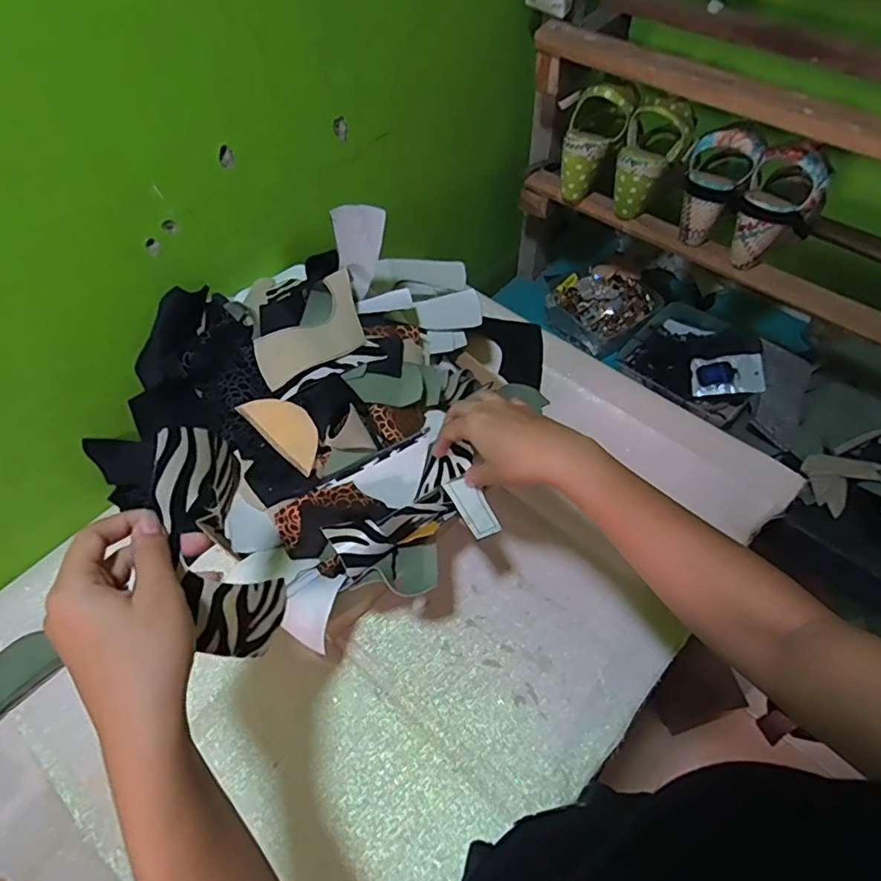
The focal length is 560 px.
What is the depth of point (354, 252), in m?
0.585
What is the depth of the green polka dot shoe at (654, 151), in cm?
74.1
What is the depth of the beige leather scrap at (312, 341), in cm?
58.1
